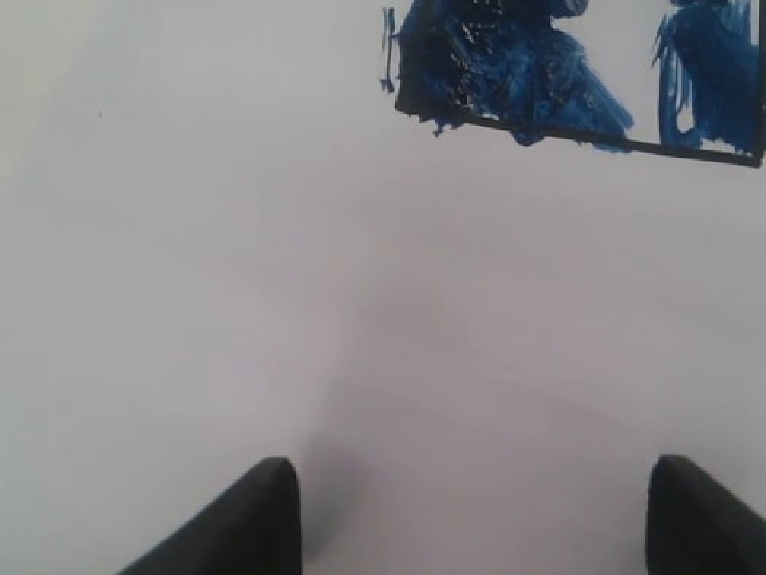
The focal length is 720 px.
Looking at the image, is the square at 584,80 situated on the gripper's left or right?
Confirmed: right.
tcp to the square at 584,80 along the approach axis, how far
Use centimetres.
Roughly 6.8 cm.
